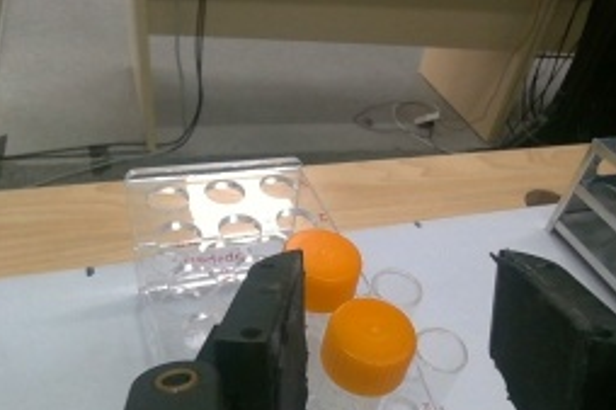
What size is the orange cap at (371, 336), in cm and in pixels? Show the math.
Real span ≈ 2.1 cm
Edge pixels: (349, 388), (386, 304)
Span in the image = √((386 − 349)² + (388 − 304)²) = 92 px
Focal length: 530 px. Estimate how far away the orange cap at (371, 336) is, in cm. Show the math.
Distance from the camera = focal length × real span / span in the image = 530 × 2.1 / 92 = 12.1 cm
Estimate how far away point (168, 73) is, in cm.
156.9
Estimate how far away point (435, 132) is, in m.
1.891
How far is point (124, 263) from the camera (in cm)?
28.1
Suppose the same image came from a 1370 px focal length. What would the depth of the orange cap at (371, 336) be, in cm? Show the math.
Distance from the camera = focal length × real span / span in the image = 1370 × 2.1 / 92 = 31.3 cm
